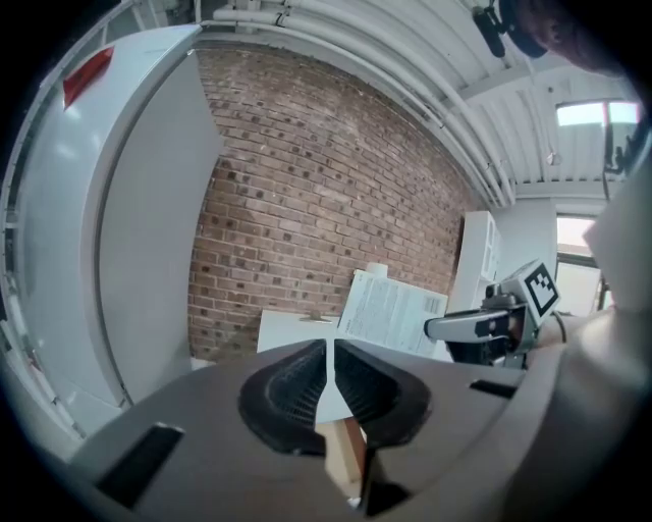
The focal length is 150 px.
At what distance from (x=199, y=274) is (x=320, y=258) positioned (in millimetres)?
639

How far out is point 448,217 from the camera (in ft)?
4.147

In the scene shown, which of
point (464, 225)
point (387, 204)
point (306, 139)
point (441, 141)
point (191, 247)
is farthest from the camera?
point (464, 225)

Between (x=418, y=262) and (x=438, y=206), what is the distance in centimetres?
58.6

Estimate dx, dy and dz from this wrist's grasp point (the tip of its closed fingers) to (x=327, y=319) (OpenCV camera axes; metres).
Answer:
(-0.003, 0.278, 0.737)

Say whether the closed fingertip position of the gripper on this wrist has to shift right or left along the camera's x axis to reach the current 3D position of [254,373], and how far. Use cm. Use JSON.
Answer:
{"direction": "left", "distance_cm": 4.2}

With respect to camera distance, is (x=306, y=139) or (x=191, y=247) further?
(x=306, y=139)

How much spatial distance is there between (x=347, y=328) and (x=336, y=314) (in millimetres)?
772

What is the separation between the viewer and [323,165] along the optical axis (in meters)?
0.782

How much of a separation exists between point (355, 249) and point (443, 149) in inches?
61.25

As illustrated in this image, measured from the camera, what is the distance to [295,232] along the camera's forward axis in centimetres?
78.3

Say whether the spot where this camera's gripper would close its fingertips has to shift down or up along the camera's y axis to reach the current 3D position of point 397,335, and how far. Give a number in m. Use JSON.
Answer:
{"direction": "down", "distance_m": 0.045}

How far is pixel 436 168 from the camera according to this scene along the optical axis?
1136mm

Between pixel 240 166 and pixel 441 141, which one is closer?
pixel 240 166

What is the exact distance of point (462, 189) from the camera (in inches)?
52.95

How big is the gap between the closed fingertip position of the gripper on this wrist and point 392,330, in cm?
11.5

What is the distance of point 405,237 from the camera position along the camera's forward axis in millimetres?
1063

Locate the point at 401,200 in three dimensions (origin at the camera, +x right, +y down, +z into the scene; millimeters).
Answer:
(547, -447, 1012)

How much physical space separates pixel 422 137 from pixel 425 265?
3.879 ft

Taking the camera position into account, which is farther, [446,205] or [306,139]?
[446,205]

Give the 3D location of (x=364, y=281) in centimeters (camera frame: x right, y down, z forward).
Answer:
(5.0, 2.7, 20.0)

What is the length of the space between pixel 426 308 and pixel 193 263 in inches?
35.46

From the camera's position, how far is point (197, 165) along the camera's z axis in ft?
1.328

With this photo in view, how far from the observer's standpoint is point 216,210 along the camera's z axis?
0.628 metres

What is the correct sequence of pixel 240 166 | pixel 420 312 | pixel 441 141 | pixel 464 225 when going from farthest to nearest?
pixel 464 225 → pixel 441 141 → pixel 240 166 → pixel 420 312

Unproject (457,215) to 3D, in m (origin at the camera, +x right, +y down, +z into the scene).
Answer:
(1.423, -0.500, 1.334)

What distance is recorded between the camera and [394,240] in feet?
3.362
